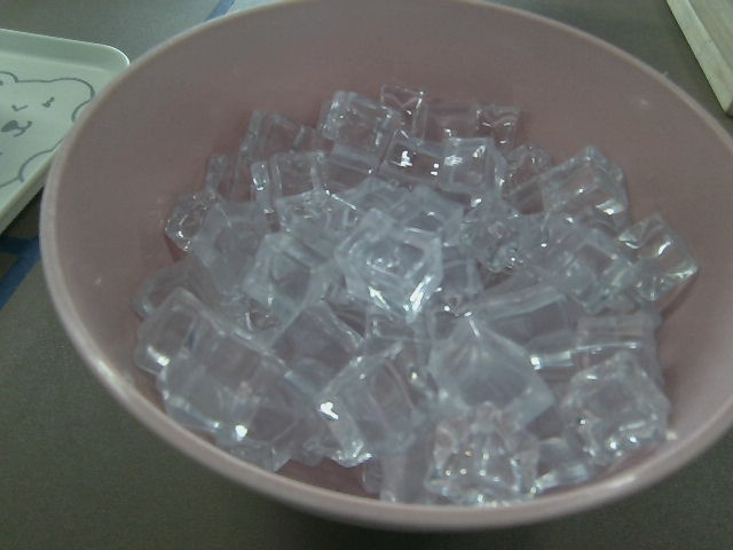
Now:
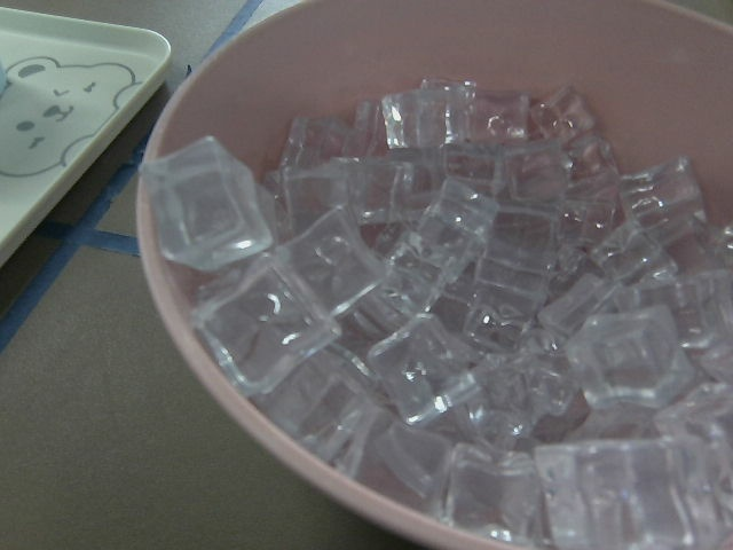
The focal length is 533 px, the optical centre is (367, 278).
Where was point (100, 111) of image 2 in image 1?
[58, 127]
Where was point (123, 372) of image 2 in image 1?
[79, 386]
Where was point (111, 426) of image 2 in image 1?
[67, 439]
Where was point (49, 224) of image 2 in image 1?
[6, 239]
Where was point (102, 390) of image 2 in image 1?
[58, 403]
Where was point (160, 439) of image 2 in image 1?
[116, 450]
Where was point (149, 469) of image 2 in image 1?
[104, 480]
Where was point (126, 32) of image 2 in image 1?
[85, 47]
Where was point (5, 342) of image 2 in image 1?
out of view
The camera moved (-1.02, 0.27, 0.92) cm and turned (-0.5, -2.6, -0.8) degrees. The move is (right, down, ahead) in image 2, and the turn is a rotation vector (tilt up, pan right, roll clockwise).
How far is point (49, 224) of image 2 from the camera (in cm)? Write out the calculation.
Match in image 1: (6, 239)
Lens distortion: small
Corrected for the turn = (6, 239) rotated by (0.5, 2.6, 0.8) degrees = (41, 231)
Disparity in x = 41 - 49 = -8 px, too small to triangulate
Estimated depth ≈ 24.9 cm
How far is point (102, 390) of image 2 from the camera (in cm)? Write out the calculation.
Match in image 1: (58, 403)
Lens distortion: small
Corrected for the turn = (58, 403) rotated by (0.5, 2.6, 0.8) degrees = (88, 391)
Disparity in x = 88 - 102 = -14 px
Pixels from centre = 88 - 367 = -279 px
Depth = (focal length * move right - pixels from centre * move ahead) / disparity = (533 * (-1.02) - (-279) * 0.92) / (-14) = (-543.66 - (-256.68)) / (-14) = -286.98 / (-14) = 20.5 cm
